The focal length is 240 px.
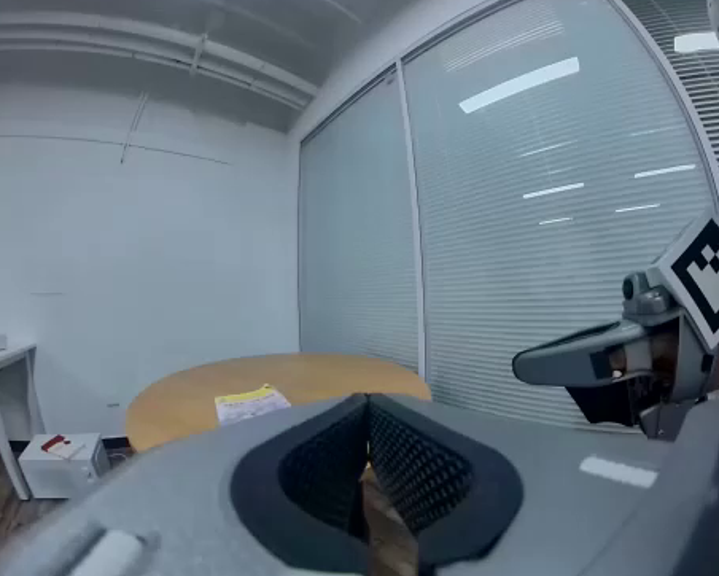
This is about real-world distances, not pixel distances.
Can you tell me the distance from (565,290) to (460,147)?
716mm

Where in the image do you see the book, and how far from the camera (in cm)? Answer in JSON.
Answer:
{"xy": [247, 404], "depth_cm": 60.3}

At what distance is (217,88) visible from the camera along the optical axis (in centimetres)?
169.7

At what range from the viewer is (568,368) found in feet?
0.417

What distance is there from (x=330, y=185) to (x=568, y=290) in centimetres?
150.0

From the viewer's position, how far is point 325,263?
1612 millimetres

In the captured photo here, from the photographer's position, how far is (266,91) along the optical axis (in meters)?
1.652

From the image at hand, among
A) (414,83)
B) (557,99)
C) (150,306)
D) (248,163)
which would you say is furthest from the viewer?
(248,163)

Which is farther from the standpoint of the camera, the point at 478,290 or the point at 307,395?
the point at 478,290

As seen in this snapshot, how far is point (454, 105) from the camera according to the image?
2.953ft

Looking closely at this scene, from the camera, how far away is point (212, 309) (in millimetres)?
1704

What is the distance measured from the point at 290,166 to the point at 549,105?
206.2 centimetres

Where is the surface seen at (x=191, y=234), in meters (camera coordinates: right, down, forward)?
(-1.295, -0.401, 1.618)

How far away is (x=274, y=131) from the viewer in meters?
2.107

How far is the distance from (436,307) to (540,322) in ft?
1.358

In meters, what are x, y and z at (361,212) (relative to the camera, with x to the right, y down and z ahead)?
(0.013, -0.443, 1.362)

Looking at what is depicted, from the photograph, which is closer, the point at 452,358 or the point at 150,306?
the point at 452,358

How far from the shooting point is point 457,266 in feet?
3.053
